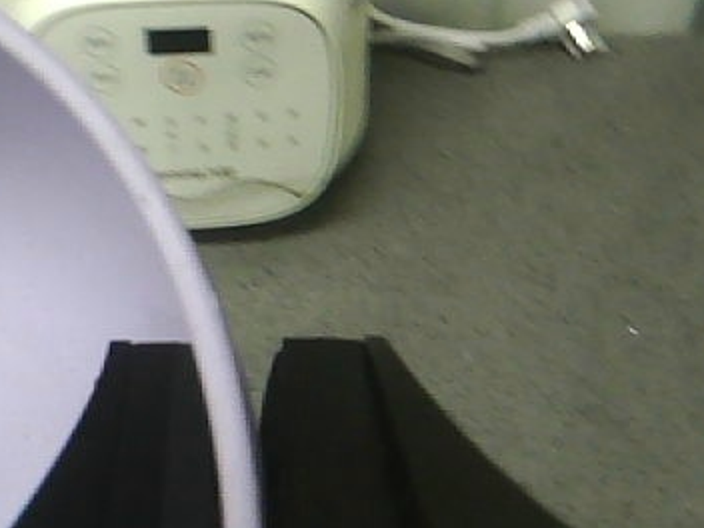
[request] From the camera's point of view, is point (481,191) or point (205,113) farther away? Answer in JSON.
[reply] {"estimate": "point (481,191)"}
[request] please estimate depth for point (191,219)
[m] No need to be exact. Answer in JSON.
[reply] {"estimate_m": 0.51}
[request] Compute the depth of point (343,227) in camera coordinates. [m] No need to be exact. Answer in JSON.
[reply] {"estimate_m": 0.56}
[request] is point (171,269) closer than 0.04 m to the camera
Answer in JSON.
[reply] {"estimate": false}
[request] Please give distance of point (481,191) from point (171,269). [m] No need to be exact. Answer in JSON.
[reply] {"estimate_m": 0.49}
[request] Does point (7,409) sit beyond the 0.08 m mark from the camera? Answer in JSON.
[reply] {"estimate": true}
